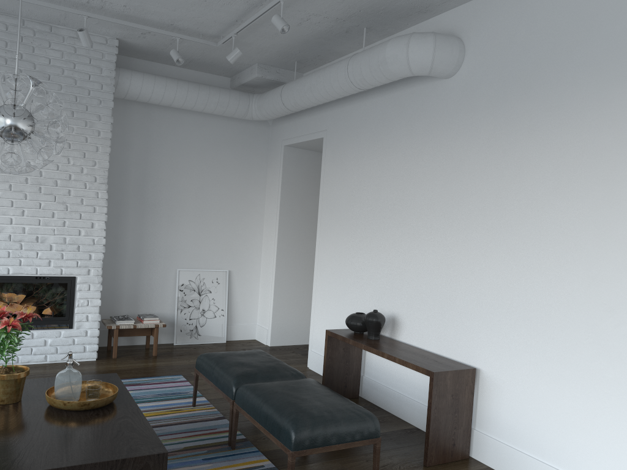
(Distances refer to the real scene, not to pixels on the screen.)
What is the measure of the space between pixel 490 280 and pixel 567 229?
66cm

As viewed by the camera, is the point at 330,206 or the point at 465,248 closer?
the point at 465,248

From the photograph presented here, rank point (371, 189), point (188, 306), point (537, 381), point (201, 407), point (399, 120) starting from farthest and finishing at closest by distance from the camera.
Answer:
point (188, 306), point (371, 189), point (399, 120), point (201, 407), point (537, 381)

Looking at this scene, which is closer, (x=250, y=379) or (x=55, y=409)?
(x=55, y=409)

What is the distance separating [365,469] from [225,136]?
14.4 feet

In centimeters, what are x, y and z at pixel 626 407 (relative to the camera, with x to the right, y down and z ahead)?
(164, 90, 284)

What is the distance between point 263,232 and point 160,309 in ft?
5.16

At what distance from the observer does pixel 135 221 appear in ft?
20.1

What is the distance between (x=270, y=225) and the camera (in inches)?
265

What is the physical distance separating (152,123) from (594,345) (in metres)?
5.00

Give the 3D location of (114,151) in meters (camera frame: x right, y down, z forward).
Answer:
(-2.20, -0.92, 5.98)

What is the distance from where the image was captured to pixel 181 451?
345cm

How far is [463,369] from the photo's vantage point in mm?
3618

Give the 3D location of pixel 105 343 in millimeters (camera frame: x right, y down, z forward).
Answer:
(-2314, 1199, 6027)

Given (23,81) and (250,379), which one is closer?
(23,81)

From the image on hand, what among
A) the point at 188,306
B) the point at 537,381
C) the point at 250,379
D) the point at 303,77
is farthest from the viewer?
the point at 188,306

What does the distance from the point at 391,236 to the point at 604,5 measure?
89.2 inches

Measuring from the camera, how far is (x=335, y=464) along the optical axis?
345 centimetres

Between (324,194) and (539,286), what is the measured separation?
2.73m

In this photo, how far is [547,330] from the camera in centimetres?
327

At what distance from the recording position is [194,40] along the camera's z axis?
505 cm

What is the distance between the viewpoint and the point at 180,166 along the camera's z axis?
6.35 m

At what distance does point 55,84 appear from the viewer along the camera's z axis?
513 cm
